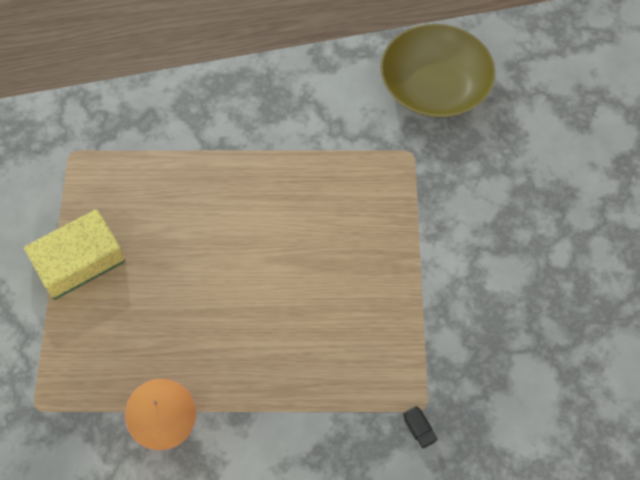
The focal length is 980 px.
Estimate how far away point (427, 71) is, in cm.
127.4
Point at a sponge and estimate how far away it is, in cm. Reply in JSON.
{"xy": [75, 254], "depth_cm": 111.1}
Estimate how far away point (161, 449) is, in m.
1.02
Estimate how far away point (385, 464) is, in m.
1.04
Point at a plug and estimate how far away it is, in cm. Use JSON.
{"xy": [419, 427], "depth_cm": 104.1}
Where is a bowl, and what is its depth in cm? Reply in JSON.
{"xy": [437, 70], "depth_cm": 127.5}
